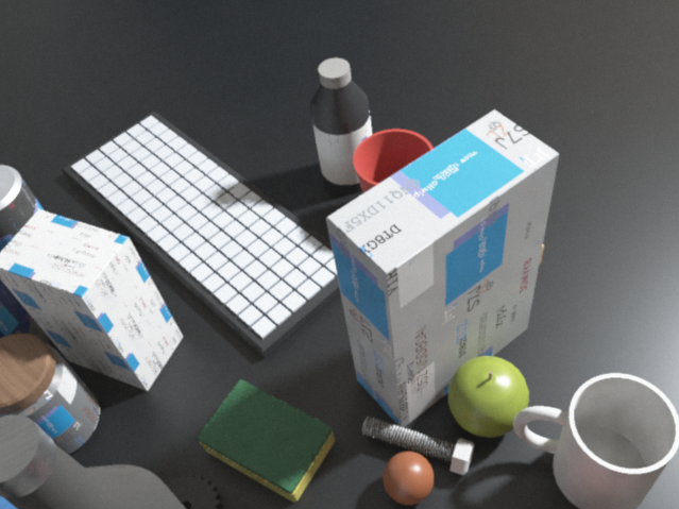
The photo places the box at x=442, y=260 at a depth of 0.465 m.
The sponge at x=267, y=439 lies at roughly 0.586 m from the camera.
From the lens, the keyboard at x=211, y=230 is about 0.746 m away.
